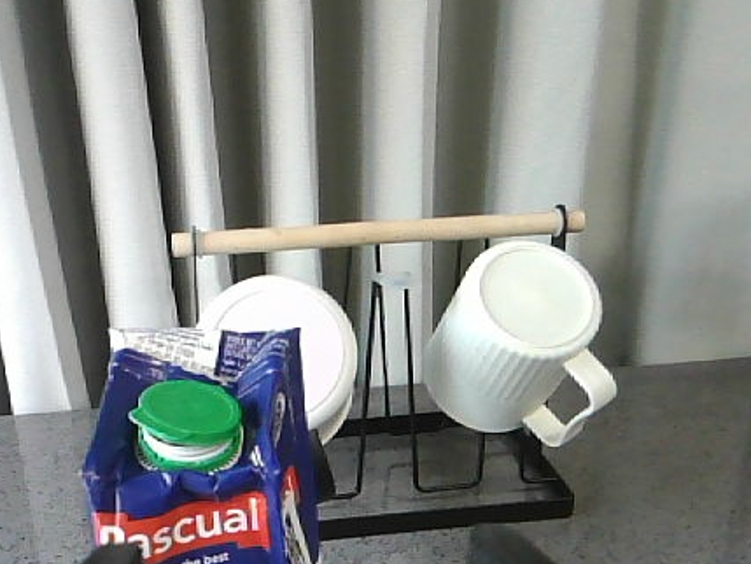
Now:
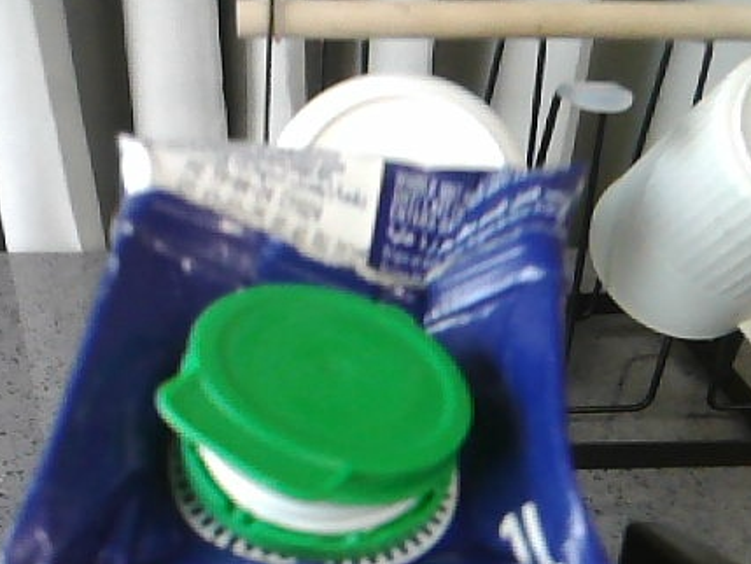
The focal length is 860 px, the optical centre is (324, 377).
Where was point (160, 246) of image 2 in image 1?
[127, 370]
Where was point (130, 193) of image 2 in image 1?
[114, 351]
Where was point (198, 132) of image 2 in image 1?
[155, 315]
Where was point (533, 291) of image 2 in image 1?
[269, 377]
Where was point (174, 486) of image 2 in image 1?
[137, 455]
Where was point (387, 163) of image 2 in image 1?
[223, 331]
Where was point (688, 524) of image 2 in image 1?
hidden
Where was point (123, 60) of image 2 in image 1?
[100, 270]
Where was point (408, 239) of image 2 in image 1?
[232, 363]
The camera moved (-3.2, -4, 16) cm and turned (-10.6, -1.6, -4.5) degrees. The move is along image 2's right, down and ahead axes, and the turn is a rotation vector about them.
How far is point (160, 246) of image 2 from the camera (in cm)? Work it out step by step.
In image 1: (127, 370)
Lens distortion: small
Corrected for the turn = (127, 370) rotated by (10.6, 1.6, 4.5) degrees = (156, 195)
Parallax in y = 195 − 246 = -51 px
Pixels from centre = 195 − 377 = -182 px
Depth = (focal length × move down − pixels from centre × move ahead) / parallax = (860 × (-4) − (-182) × 16) / (-51) = (-3440 − (-2912)) / (-51) = -528 / (-51) = 10.4 cm
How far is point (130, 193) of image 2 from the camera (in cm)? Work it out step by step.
In image 1: (114, 351)
Lens distortion: small
Corrected for the turn = (114, 351) rotated by (10.6, 1.6, 4.5) degrees = (144, 174)
Parallax in y = 174 − 193 = -19 px
Pixels from centre = 174 − 377 = -203 px
Depth = (focal length × move down − pixels from centre × move ahead) / parallax = (860 × (-4) − (-203) × 16) / (-19) = (-3440 − (-3248)) / (-19) = -192 / (-19) = 10.1 cm
